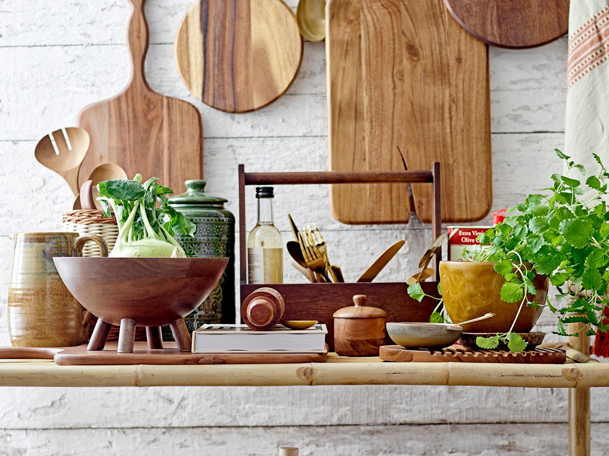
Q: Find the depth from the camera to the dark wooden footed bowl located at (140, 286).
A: Approximately 187 centimetres.
